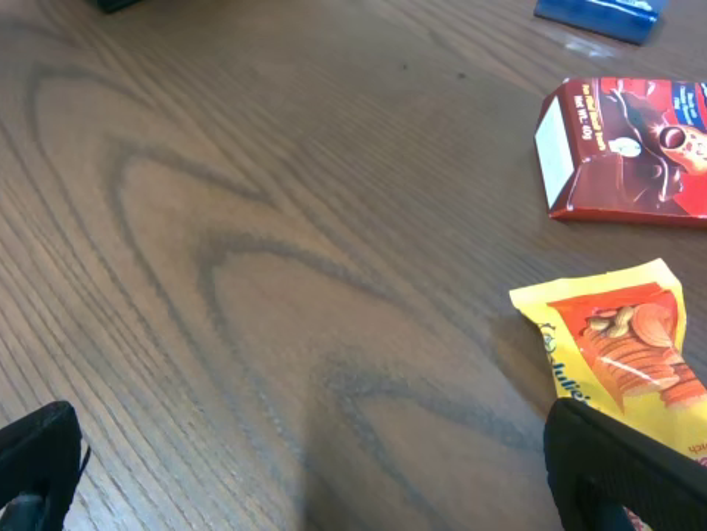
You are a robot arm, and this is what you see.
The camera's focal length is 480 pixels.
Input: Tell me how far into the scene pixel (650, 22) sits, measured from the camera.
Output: Around 33.5 centimeters.
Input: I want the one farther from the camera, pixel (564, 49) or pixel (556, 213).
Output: Pixel (564, 49).
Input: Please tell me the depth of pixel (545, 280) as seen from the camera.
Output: Around 23.9 centimeters.
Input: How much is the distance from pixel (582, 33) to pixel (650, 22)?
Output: Around 4.0 centimeters.
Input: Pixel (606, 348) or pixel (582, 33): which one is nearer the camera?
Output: Pixel (606, 348).
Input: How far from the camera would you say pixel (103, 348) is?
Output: Around 20.6 centimeters.
